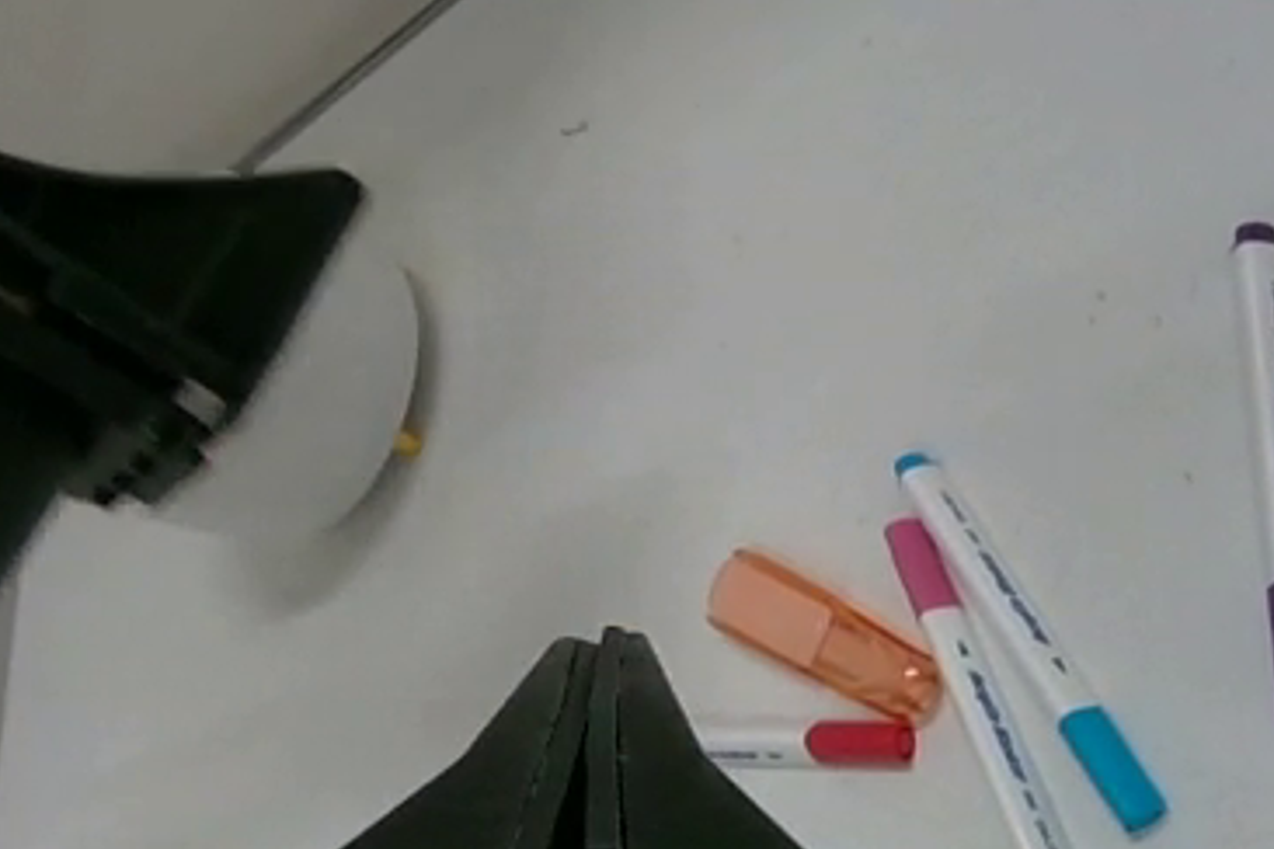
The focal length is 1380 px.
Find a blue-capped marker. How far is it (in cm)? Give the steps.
Location: (986, 582)
Edges: (899, 457), (1153, 823)
Size in pixels = √((1153 - 899)² + (823 - 457)²) = 446 px
Actual size ≈ 12.5 cm
Distance from the camera = focal length · actual size / size in pixels = 1380 · 12.5 / 446 = 38.7 cm
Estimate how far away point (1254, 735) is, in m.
0.32
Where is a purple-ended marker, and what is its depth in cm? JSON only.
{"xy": [1258, 252], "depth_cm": 34.3}
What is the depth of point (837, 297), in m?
0.44
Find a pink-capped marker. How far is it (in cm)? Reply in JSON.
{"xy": [1018, 788], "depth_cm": 35.4}
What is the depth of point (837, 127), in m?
0.46
